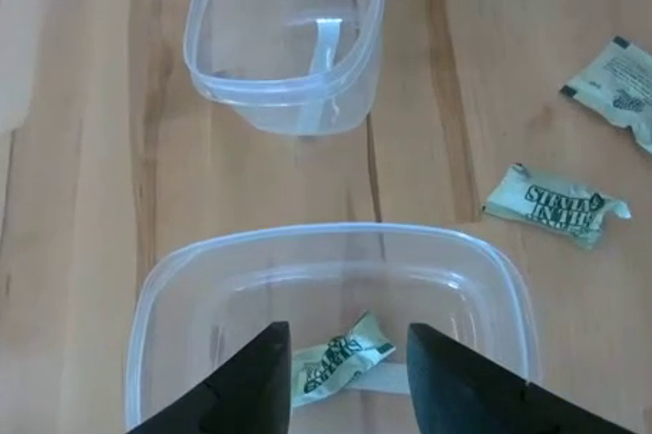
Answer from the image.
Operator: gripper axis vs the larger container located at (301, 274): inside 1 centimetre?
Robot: no
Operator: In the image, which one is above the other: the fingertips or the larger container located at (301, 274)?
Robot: the larger container located at (301, 274)
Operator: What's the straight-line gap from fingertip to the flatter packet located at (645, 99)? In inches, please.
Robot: 6.8 inches
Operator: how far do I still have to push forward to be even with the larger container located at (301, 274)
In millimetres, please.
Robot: 104 millimetres
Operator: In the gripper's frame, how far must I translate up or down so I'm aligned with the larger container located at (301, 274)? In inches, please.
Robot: down by 0.9 inches
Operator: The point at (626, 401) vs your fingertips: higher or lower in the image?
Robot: lower
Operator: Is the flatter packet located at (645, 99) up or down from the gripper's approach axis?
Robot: up
